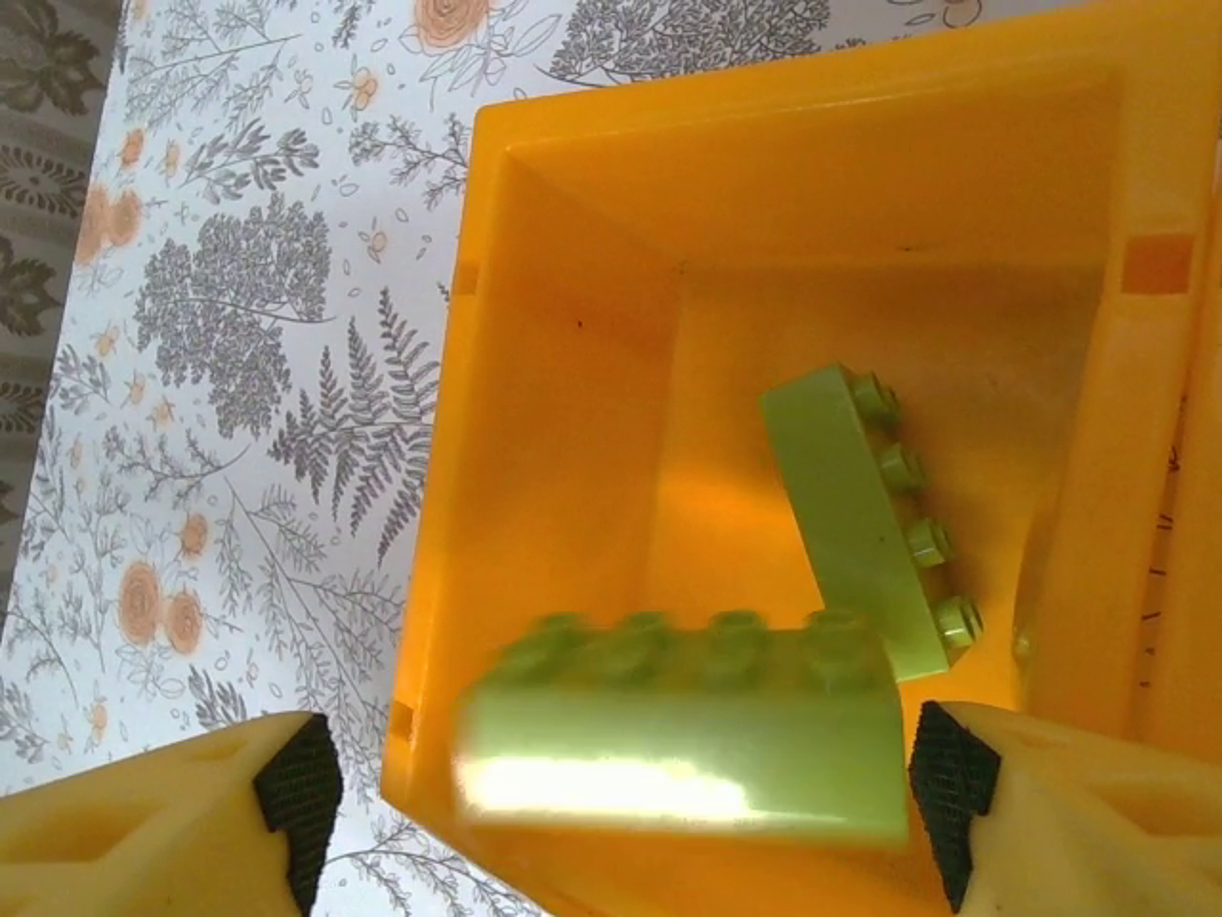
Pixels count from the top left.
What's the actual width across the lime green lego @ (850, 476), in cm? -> 2.4 cm
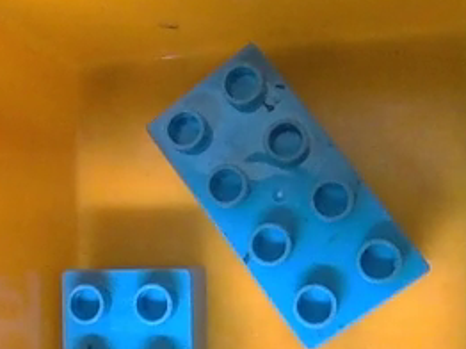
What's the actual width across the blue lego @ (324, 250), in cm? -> 3.1 cm
